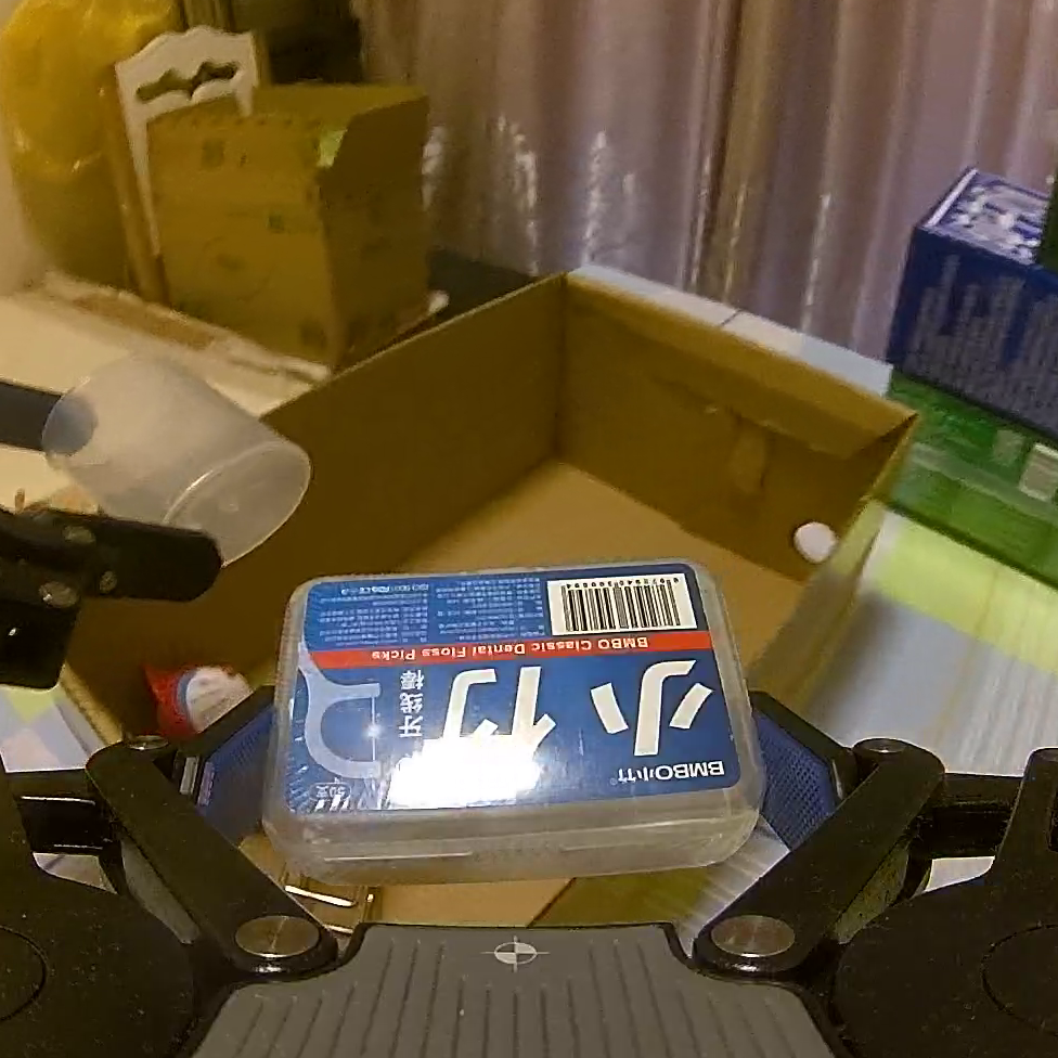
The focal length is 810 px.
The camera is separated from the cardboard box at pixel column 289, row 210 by 1074 millimeters.
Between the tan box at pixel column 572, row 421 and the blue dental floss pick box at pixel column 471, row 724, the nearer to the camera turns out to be the blue dental floss pick box.
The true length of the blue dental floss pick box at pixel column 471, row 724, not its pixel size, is 72 millimeters.
